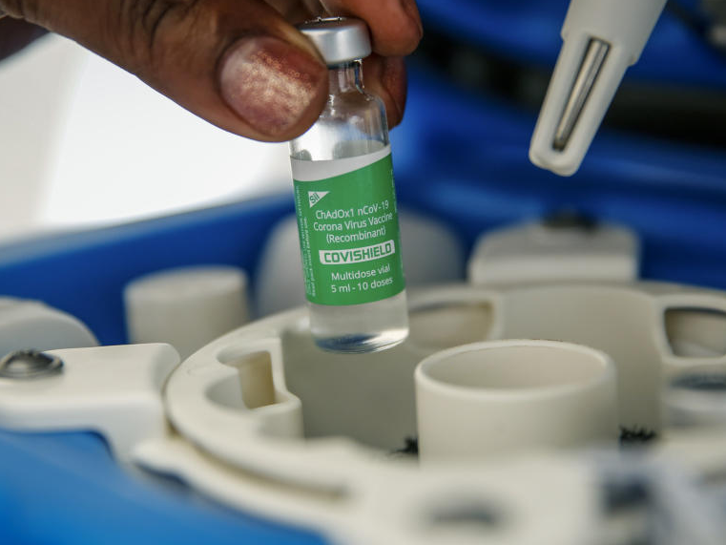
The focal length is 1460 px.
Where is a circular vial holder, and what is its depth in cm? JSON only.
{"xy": [513, 399], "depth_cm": 21.9}
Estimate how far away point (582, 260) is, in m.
0.309
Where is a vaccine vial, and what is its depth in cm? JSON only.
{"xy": [347, 204], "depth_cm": 24.9}
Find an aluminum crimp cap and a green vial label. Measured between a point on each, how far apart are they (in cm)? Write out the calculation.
Aluminum crimp cap: at (338, 38), depth ≈ 24.5 cm
Green vial label: at (348, 228), depth ≈ 25.0 cm
Gap across the image ≈ 3.2 cm
Depth gap = 25.0 − 24.5 = 0.5 cm
Distance = √(gap across the image² + depth gap²) = √(3.2² + 0.5²) = 3.2 cm
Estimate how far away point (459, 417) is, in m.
0.224
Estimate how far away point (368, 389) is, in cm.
28.4
